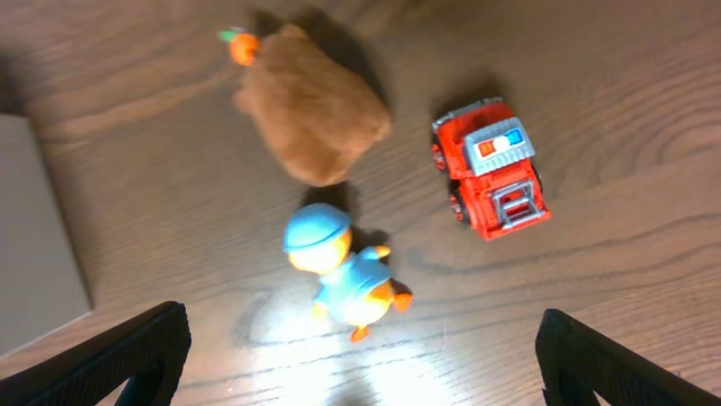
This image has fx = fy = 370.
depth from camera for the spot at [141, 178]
approximately 32.4cm
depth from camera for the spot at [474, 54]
approximately 29.3cm
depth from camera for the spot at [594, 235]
approximately 29.9cm
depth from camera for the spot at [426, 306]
approximately 31.5cm
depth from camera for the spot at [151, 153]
approximately 32.2cm
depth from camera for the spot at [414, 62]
approximately 29.7cm
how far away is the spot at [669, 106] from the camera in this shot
approximately 28.5cm
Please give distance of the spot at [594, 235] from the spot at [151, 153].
approximately 38.4cm
